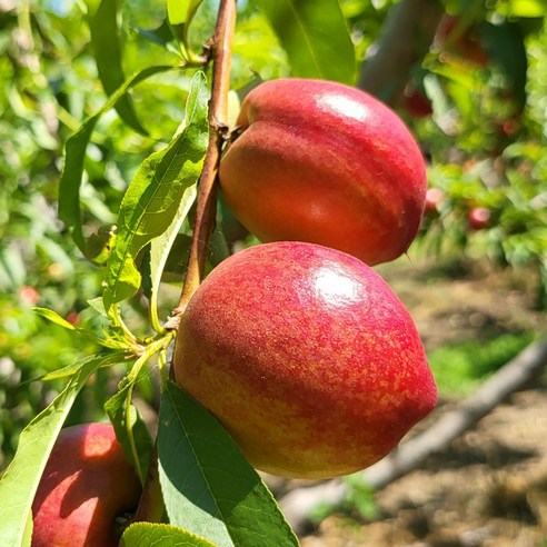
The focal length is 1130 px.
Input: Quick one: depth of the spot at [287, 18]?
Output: 44.7 centimeters.
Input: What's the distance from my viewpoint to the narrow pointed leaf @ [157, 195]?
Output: 31.8 centimeters.
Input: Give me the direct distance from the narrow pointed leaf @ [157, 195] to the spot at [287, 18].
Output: 15.6 centimeters.
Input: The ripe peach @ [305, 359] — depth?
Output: 30.0 centimeters.
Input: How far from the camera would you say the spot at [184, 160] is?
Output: 31.3 centimeters.
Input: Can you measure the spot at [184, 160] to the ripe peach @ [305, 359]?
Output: 6.5 centimeters.
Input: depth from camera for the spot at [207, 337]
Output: 31.1 centimeters.
